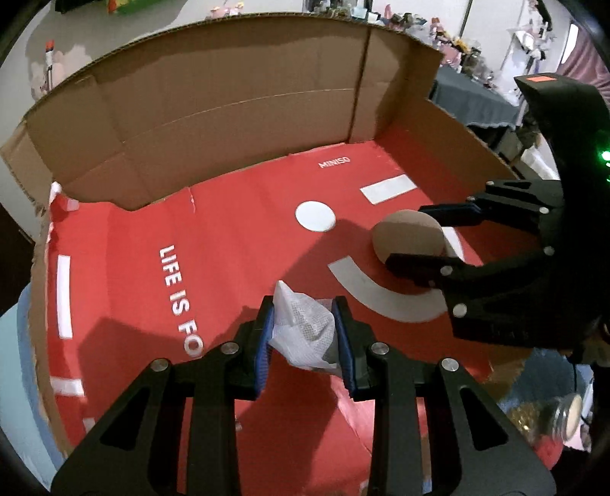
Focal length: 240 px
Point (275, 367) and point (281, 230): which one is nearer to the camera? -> point (275, 367)
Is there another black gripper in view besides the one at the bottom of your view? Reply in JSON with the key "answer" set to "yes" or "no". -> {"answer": "yes"}
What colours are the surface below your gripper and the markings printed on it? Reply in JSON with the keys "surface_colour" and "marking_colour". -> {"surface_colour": "red", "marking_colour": "white"}
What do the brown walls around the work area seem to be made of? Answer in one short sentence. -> The brown walls seem to be made of cardboard.
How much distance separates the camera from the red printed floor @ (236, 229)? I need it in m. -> approx. 0.173 meters
